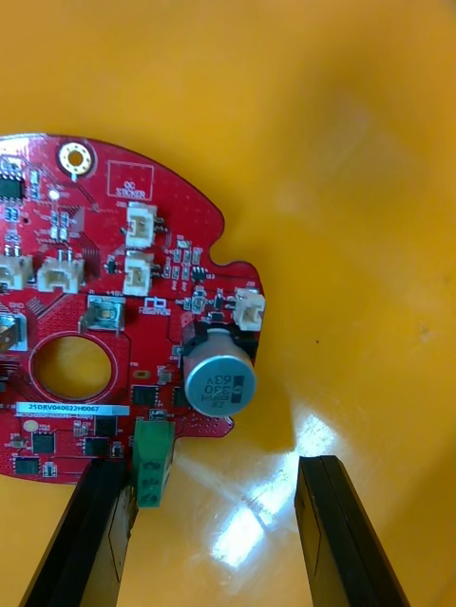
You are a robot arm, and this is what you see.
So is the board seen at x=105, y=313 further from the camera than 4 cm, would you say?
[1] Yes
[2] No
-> [1] Yes
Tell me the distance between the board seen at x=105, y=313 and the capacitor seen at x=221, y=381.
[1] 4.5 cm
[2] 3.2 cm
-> [2] 3.2 cm
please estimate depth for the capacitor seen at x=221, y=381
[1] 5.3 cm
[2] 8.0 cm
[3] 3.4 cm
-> [2] 8.0 cm
